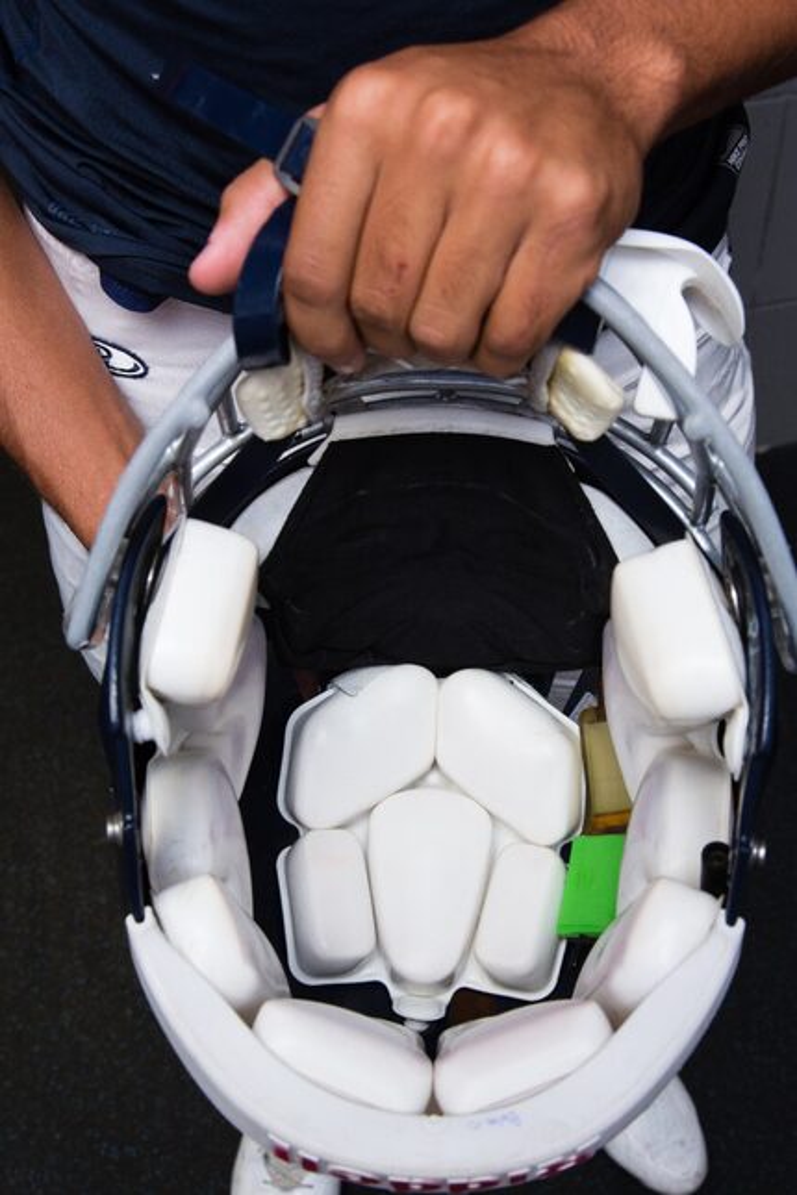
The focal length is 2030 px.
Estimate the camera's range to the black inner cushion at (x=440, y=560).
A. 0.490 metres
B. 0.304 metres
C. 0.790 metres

C

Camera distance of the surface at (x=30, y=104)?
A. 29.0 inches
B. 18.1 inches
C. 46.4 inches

A

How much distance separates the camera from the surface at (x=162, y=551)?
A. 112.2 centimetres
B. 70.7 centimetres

B

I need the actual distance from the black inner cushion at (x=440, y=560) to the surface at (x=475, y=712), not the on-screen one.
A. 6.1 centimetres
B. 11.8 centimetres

A

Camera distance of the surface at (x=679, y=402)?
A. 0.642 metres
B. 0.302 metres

A

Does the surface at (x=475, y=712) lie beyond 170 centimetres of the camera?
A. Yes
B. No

B

